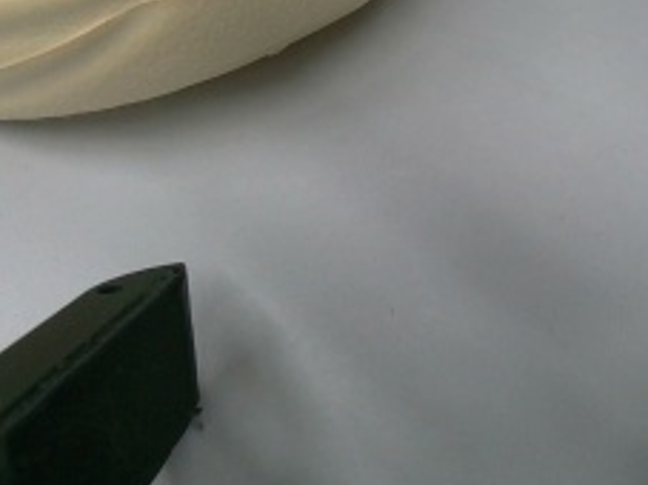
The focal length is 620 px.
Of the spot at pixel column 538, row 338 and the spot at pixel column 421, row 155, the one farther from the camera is the spot at pixel column 421, row 155.
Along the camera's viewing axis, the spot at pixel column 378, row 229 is 11.9 cm out.
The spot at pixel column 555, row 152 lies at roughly 12.0 cm from the camera.
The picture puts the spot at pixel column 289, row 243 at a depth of 12.1 cm.
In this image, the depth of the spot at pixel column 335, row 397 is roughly 10.7 cm.
